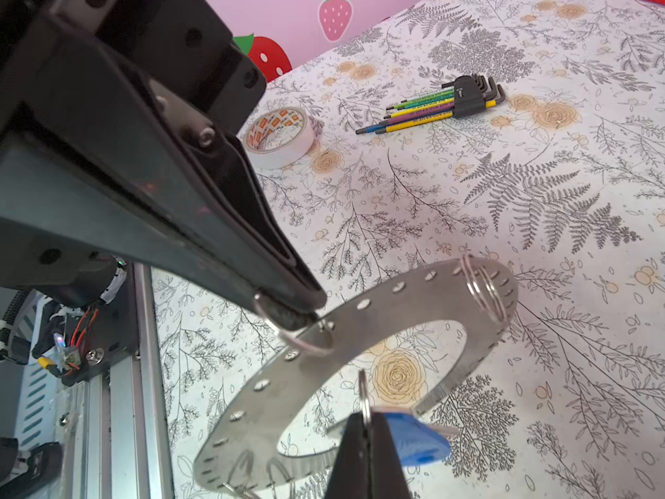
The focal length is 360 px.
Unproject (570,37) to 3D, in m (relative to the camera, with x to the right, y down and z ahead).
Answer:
(0.316, -0.263, 0.431)

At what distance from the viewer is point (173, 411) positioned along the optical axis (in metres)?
0.323

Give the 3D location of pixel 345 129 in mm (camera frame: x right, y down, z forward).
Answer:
(19, -149, 466)

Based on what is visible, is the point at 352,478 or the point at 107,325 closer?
the point at 352,478

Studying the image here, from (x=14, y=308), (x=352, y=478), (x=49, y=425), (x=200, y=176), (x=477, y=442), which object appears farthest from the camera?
(x=14, y=308)

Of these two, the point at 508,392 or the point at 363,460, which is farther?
the point at 508,392

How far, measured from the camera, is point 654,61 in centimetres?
36.3

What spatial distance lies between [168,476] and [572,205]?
396 millimetres

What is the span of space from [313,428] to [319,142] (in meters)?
0.320

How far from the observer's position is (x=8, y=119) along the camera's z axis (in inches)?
3.44

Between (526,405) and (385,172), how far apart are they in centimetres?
25.4

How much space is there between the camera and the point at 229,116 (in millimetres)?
144

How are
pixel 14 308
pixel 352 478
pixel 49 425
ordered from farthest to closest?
pixel 14 308 > pixel 49 425 > pixel 352 478

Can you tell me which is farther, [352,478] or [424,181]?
[424,181]

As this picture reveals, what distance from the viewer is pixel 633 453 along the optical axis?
0.669ft

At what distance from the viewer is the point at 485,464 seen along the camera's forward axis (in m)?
0.228

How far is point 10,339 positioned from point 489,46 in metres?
0.666

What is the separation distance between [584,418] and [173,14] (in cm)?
29.5

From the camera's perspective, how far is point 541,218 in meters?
0.306

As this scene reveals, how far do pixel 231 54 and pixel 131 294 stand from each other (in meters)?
0.342

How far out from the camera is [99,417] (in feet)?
1.124

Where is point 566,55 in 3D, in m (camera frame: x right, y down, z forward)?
(0.297, -0.230, 0.414)

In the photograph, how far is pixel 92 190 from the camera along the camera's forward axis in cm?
9.0
